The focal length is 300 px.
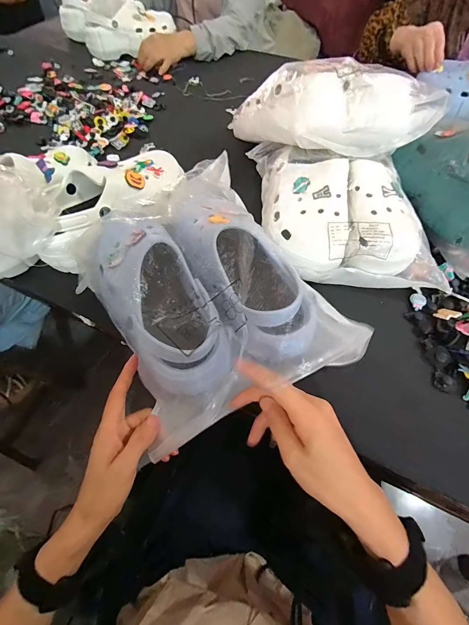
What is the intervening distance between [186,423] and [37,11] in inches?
73.95

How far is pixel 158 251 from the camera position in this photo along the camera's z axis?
0.312m

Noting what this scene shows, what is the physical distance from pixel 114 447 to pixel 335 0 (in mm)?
2320

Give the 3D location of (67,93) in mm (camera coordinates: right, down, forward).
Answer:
(-392, -514, 701)

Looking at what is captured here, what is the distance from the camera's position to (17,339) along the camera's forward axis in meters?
0.828

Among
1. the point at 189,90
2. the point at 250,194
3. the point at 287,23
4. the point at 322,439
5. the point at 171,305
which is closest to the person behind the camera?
the point at 322,439

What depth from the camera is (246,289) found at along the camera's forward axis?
30.8 centimetres

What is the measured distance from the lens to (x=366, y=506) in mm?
240

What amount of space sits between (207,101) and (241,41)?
1.097 feet

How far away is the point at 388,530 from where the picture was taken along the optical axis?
9.48 inches

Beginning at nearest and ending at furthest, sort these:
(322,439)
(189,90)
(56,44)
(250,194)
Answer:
(322,439) → (250,194) → (189,90) → (56,44)

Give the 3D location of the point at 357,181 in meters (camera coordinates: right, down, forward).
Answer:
(0.169, -0.181, 0.411)

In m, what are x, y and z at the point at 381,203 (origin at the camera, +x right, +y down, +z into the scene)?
(0.197, -0.147, 0.400)

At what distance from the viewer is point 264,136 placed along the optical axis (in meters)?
0.499

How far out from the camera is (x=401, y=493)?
1007 mm

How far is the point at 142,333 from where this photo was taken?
30.4 centimetres

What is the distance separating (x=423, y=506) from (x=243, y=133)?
1.196 m

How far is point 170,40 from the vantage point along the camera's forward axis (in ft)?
2.533

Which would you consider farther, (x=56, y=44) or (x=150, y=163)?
(x=56, y=44)

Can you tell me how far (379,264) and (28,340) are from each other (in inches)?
37.59

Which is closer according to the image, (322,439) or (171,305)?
(322,439)

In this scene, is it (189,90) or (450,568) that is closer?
(189,90)

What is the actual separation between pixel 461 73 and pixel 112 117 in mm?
754
